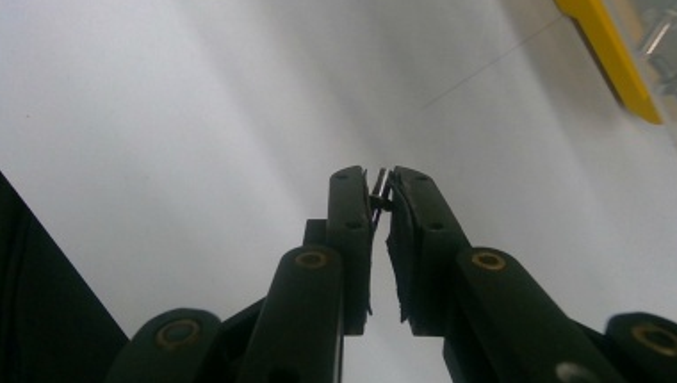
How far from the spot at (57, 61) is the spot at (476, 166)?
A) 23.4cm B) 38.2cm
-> A) 23.4cm
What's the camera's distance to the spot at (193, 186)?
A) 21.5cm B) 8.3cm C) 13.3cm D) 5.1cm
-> A) 21.5cm
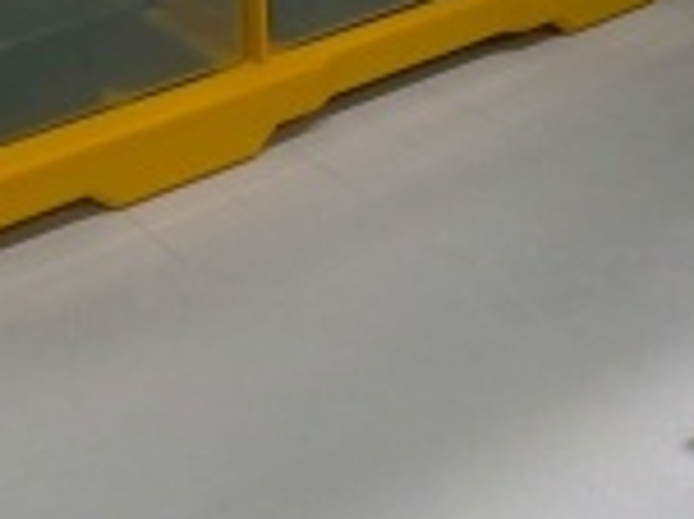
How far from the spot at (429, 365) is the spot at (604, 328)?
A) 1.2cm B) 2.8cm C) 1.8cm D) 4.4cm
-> D) 4.4cm
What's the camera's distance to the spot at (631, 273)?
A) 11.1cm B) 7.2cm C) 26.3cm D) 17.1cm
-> C) 26.3cm
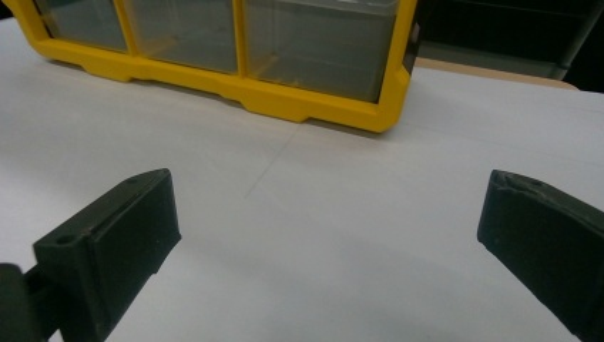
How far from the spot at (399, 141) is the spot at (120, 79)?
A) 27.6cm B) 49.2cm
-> A) 27.6cm
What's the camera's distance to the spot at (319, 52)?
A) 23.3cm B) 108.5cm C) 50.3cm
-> A) 23.3cm
